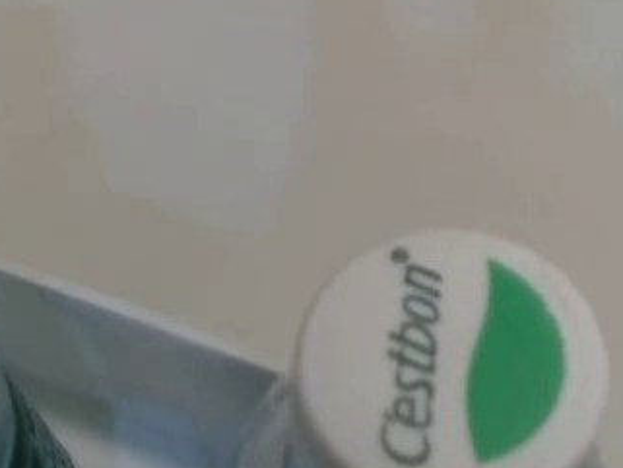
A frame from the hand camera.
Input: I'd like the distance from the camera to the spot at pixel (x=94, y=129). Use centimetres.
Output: 36.5 centimetres
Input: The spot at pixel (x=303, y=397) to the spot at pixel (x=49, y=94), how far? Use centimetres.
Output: 27.2 centimetres
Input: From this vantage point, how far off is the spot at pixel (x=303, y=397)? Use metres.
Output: 0.120 metres
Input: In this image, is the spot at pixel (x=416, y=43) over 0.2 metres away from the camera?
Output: yes
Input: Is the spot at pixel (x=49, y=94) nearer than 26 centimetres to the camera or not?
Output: no
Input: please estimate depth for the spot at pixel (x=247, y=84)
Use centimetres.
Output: 37.3 centimetres
